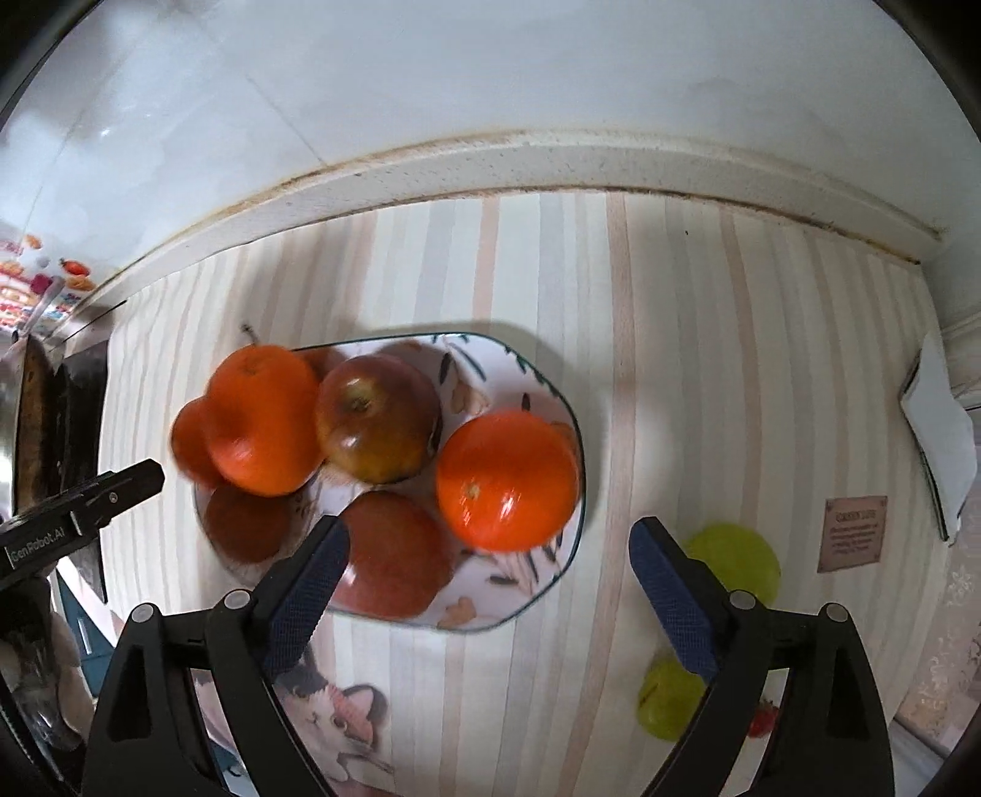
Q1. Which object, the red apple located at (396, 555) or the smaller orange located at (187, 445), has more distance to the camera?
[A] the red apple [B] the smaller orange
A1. [B] the smaller orange

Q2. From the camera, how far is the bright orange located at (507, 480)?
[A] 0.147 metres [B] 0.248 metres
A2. [A] 0.147 metres

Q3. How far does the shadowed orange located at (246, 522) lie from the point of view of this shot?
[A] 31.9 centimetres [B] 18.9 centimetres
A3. [B] 18.9 centimetres

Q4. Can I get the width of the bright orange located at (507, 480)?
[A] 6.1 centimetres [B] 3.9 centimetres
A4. [A] 6.1 centimetres

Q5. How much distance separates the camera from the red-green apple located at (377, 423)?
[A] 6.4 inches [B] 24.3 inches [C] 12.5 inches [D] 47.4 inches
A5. [A] 6.4 inches

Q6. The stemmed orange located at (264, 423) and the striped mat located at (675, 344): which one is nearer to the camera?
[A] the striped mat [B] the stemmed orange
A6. [B] the stemmed orange

